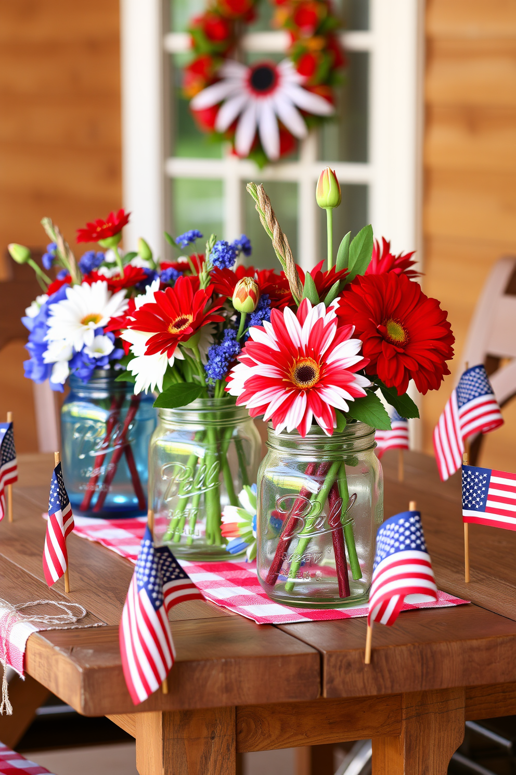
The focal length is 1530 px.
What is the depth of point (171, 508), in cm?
154.6
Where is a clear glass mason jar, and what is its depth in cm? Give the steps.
Position in the image: (319, 516)
Edge pixels: (311, 606), (322, 429)
Size in pixels = √((322 - 311)² + (606 - 429)²) = 177 px
True size ≈ 16.0 cm
Depth = focal length · true size / size in pixels = 1530 · 16.0 / 177 = 138.3 cm
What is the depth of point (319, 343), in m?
1.337
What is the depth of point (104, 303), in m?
1.616
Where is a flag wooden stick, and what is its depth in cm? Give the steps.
Position in the image: (152, 530)
Edge pixels: (150, 508), (166, 693)
Size in pixels = √((166 - 150)² + (693 - 508)²) = 186 px
True size ≈ 15.1 cm
Depth = focal length · true size / size in pixels = 1530 · 15.1 / 186 = 124.2 cm
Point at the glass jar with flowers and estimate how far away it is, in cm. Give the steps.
Position in the image: (331, 403)
Edge pixels: (306, 605), (334, 174)
Size in pixels = √((334 - 306)² + (605 - 174)²) = 432 px
True size ≈ 38.6 cm
Depth = focal length · true size / size in pixels = 1530 · 38.6 / 432 = 136.7 cm
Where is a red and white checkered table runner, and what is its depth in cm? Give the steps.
Position in the image: (226, 578)
Edge pixels: (74, 532), (461, 603)
Size in pixels = √((461 - 74)² + (603 - 532)²) = 393 px
True size ≈ 38.0 cm
Depth = focal length · true size / size in pixels = 1530 · 38.0 / 393 = 147.9 cm
